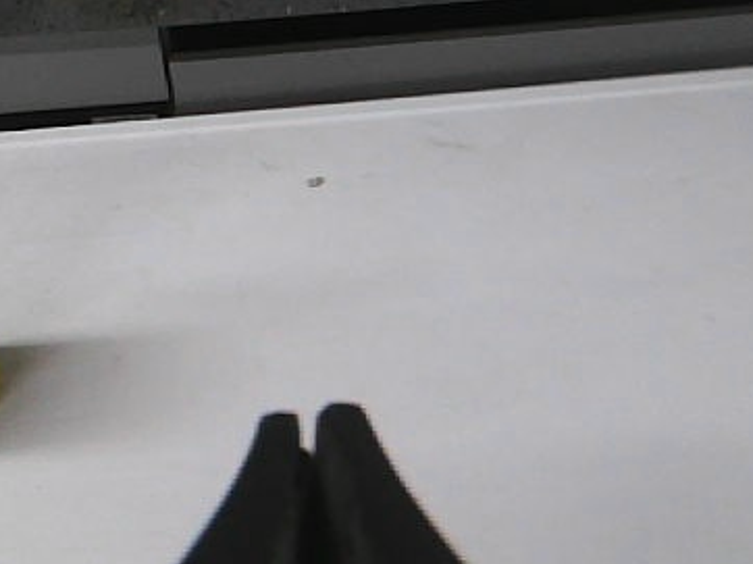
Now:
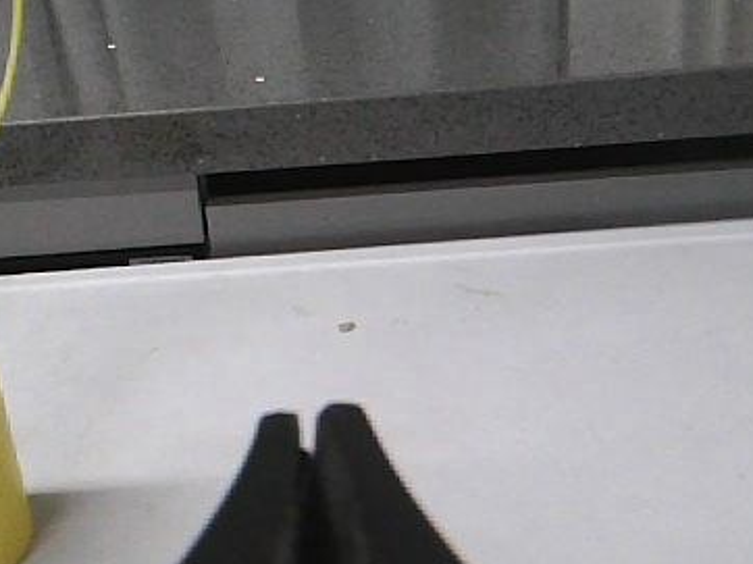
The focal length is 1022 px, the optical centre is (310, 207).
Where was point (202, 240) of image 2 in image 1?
[167, 97]
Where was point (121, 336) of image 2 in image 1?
[84, 193]
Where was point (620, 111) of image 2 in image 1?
out of view
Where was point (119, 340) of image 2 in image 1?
[82, 198]
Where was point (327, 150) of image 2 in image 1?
[294, 0]
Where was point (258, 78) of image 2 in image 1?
out of view
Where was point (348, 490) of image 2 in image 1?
on the gripper
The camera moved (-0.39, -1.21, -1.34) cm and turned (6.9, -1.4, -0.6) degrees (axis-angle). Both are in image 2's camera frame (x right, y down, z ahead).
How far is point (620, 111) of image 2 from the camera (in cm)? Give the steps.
Same point in image 1: out of view, so can't triangulate
Estimated depth ≈ 56.8 cm
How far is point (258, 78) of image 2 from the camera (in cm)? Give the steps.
Same point in image 1: out of view, so can't triangulate
Estimated depth ≈ 62.3 cm
